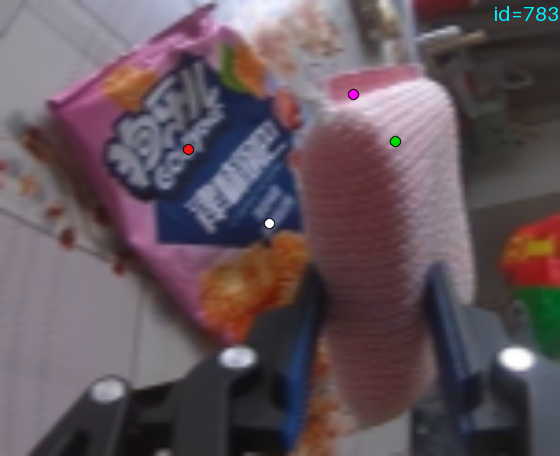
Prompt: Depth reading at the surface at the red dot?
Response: 19.8 cm

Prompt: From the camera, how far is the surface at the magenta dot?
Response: 12.1 cm

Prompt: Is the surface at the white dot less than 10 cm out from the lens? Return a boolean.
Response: false

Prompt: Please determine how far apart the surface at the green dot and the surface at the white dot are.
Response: 12.8 cm

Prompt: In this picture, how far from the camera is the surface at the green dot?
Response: 10.0 cm

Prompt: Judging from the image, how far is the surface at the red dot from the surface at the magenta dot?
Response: 10.0 cm

